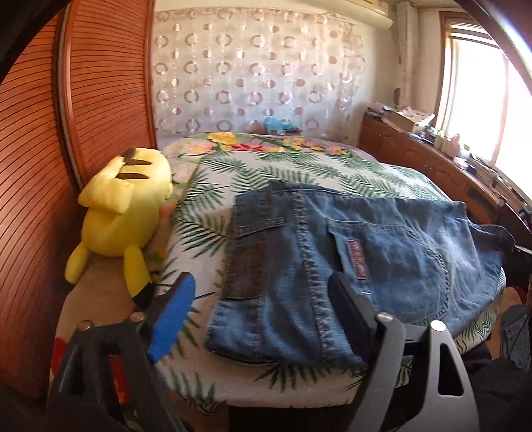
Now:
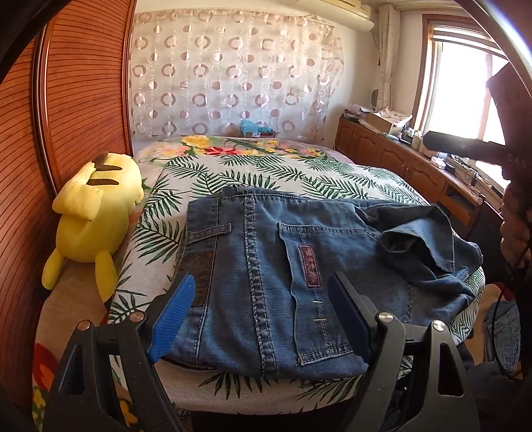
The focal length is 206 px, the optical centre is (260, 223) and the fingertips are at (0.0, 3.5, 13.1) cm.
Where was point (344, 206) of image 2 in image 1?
[385, 203]
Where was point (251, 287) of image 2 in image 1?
[307, 278]
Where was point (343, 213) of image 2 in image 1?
[384, 210]
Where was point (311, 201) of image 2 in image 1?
[354, 197]
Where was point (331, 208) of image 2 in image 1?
[372, 204]
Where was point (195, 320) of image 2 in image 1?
[251, 312]
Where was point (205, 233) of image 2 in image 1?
[256, 226]
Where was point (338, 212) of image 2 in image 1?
[379, 208]
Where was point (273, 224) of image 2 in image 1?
[322, 219]
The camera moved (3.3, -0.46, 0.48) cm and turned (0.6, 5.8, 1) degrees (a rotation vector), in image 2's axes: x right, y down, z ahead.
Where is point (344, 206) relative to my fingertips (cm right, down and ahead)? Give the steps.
In image 1: (385, 203)
Lens distortion: too large to triangulate
Depth by eye ~ 26.8 cm
Right of the camera ~ 11.6 cm
Down from the camera ~ -2.3 cm
From the fingertips = (right, down, depth) - fingertips = (11.6, -2.3, 26.8) - (0.0, 3.5, 13.1) = (11.6, -5.8, 13.7) cm
Would the fingertips close on that exact spot? no
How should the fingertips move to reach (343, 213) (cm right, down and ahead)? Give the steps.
In image 1: (384, 210)
Lens distortion: too large to triangulate
Depth by eye ~ 25.9 cm
Right of the camera ~ 11.1 cm
Down from the camera ~ -1.3 cm
From the fingertips = (right, down, depth) - fingertips = (11.1, -1.3, 25.9) - (0.0, 3.5, 13.1) = (11.1, -4.8, 12.8) cm
Would the fingertips close on that exact spot? no
